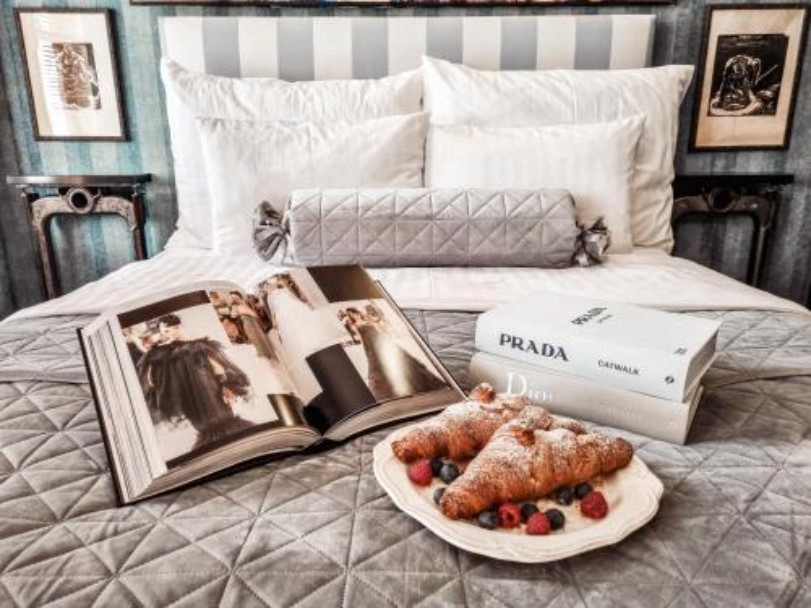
Q1. I'm trying to figure out if the gray bolster pillow at <432, 227> or the white pillow at <576, 107> is closer to the camera. Which? Reply in plain English.
A1. The gray bolster pillow is closest.

Q2. I'm trying to figure out if the white ceramic plate or pixel <557, 391> is closer to the camera. Which? Reply in plain English.
A2. The white ceramic plate is closest.

Q3. I'm trying to figure out if pixel <26, 81> or the white hardcover book at <602, 342> is closer to the camera. Which? Reply in plain English.
A3. The white hardcover book at <602, 342> is closest.

